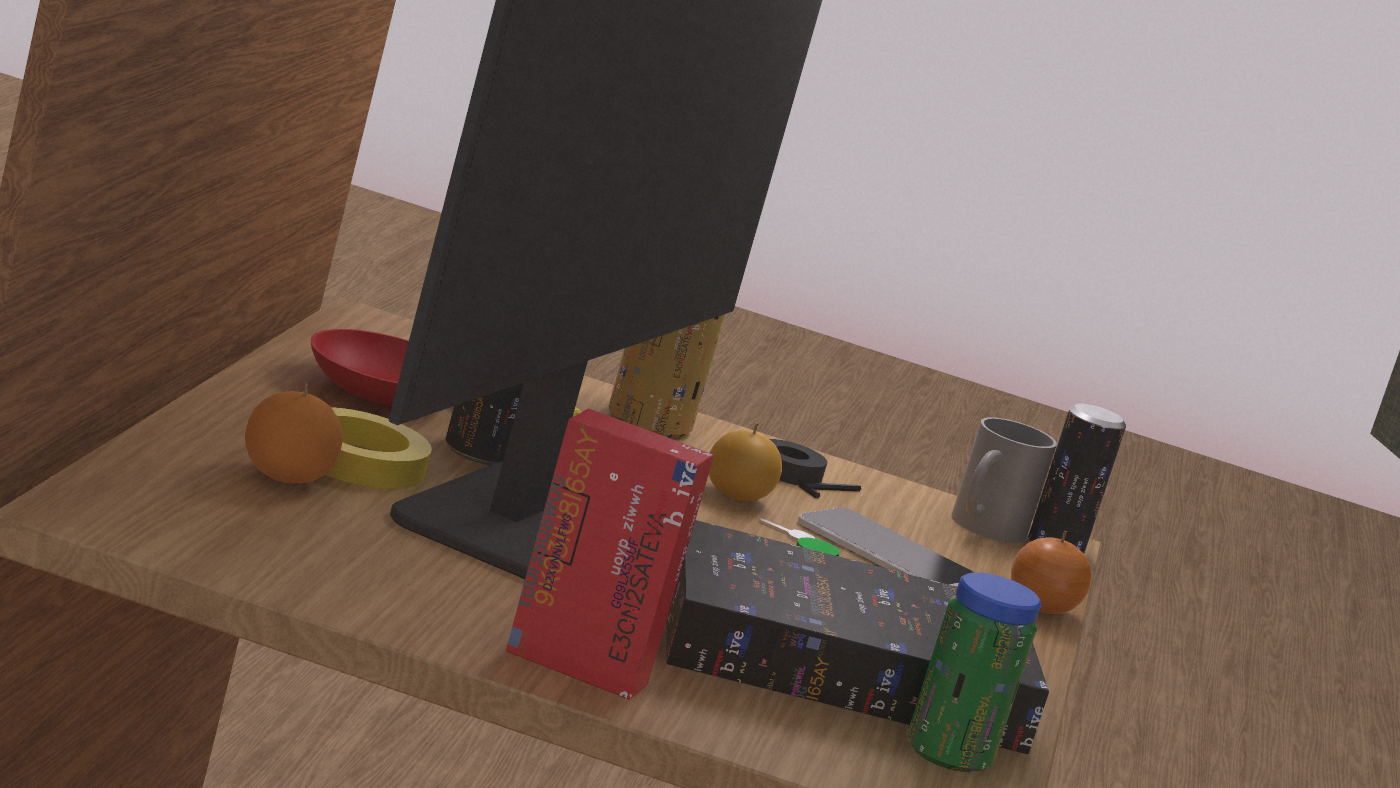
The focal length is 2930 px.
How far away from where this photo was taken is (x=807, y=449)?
268.3cm

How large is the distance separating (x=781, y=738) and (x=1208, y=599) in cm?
391.3

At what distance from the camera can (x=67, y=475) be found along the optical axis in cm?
216.7

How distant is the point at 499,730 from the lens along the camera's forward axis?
428.8 cm

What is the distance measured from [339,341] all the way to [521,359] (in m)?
0.46

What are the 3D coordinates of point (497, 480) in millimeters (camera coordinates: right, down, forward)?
(-165, 71, 2391)

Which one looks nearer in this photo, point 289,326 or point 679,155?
point 679,155

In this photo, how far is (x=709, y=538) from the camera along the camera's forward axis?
7.421 feet

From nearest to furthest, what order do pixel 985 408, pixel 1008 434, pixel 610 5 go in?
pixel 610 5, pixel 1008 434, pixel 985 408

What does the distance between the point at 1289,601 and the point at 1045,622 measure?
3.65 metres

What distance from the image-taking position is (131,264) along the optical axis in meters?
2.25

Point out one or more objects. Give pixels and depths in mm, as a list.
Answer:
- jar [974,672]: 2062 mm
- box [818,628]: 2136 mm

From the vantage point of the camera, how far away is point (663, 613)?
2.05 m

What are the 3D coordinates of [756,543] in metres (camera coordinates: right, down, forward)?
(0.044, 0.117, 2.281)

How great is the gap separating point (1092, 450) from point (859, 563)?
389mm

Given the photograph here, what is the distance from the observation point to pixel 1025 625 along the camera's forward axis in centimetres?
206.6

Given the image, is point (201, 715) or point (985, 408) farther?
point (985, 408)

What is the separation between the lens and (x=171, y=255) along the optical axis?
2.33 meters
